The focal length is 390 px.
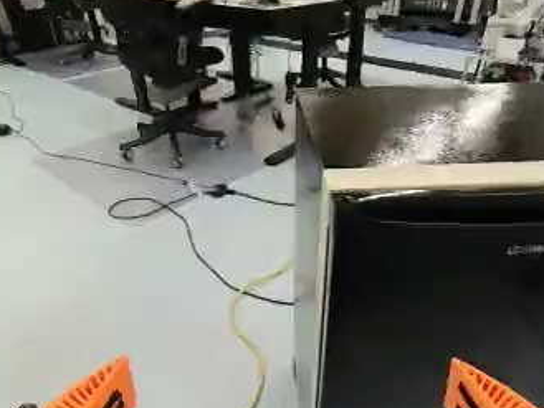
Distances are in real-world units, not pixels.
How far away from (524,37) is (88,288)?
9.942 feet

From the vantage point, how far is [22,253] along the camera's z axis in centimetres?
172.0

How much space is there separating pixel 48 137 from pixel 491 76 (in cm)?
307.5

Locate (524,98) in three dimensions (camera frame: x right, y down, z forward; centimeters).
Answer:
(42.3, -17.2, 68.1)

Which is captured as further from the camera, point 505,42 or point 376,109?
point 505,42

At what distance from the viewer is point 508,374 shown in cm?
54.8

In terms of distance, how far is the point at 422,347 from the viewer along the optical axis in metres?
0.505

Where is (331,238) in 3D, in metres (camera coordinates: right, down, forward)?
(0.066, 0.039, 0.430)

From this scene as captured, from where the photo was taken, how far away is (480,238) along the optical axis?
1.380 feet

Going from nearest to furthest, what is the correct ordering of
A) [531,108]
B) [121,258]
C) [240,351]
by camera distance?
[531,108] < [240,351] < [121,258]

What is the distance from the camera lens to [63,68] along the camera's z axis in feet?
14.958

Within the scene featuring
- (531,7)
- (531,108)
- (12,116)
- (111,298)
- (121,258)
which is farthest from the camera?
(12,116)

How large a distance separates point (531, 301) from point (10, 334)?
1509mm

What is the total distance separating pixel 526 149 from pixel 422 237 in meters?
0.211

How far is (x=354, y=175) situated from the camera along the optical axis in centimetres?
45.3

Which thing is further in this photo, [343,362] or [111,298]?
[111,298]

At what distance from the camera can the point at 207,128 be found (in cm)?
299.8

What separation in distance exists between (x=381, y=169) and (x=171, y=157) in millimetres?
2224

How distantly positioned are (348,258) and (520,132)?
32.5cm

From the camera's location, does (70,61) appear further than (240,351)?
Yes

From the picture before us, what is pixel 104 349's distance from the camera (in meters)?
1.232

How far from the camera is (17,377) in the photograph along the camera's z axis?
114.8 cm

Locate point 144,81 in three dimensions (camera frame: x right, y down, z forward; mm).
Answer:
(-912, -852, 3148)
